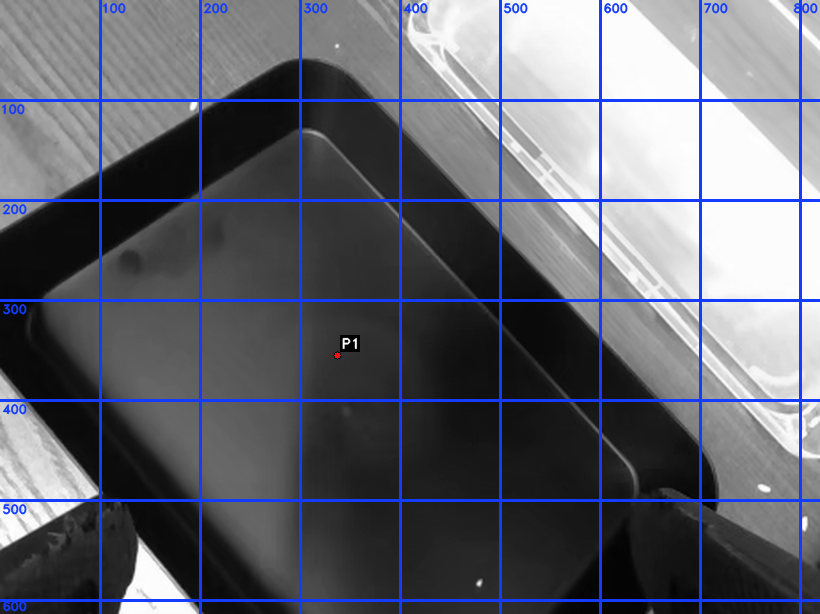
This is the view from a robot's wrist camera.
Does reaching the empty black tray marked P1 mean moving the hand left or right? left
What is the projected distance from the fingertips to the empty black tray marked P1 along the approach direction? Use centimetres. 15.8 centimeters
